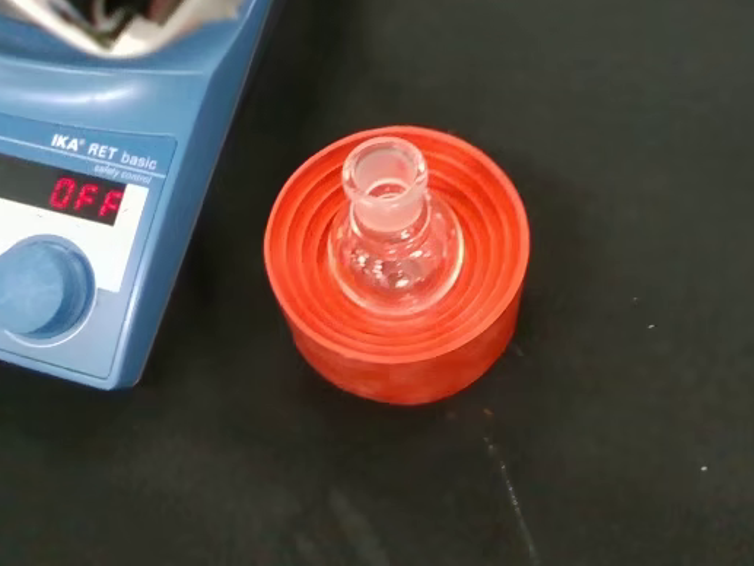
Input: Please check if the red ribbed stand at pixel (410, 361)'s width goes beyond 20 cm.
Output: No.
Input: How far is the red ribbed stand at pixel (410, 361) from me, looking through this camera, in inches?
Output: Roughly 11.6 in.
